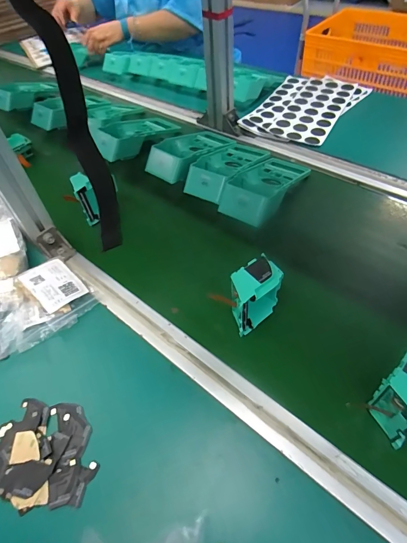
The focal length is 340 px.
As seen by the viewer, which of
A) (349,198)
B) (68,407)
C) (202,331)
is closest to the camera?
(68,407)

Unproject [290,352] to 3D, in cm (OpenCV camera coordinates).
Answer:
(10.7, 10.0, 41.3)

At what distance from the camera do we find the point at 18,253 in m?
0.488

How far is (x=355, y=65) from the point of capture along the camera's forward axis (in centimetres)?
155.6

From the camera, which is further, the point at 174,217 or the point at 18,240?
the point at 174,217

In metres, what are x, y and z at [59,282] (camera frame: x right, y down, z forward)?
(-0.197, 0.015, 0.460)

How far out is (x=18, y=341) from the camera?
0.427m

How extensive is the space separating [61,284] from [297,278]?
324 mm

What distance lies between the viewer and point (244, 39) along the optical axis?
4.159 feet

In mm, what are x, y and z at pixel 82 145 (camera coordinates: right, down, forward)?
(-99, -103, 273)

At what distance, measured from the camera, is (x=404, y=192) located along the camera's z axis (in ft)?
1.820

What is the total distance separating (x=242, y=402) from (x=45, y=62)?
3.912 ft

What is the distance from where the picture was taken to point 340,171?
0.608 metres

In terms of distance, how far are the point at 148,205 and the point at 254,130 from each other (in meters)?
0.290

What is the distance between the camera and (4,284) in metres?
0.463

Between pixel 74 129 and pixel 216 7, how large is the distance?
0.467m

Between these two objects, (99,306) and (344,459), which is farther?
(99,306)

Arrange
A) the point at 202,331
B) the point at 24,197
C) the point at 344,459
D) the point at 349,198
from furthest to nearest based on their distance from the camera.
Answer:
the point at 349,198
the point at 24,197
the point at 202,331
the point at 344,459

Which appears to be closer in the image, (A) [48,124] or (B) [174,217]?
(B) [174,217]

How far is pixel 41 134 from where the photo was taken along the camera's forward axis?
0.788 metres

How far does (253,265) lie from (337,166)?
345 millimetres

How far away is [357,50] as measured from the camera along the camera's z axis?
1.536 m

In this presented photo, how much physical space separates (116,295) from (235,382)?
202 millimetres
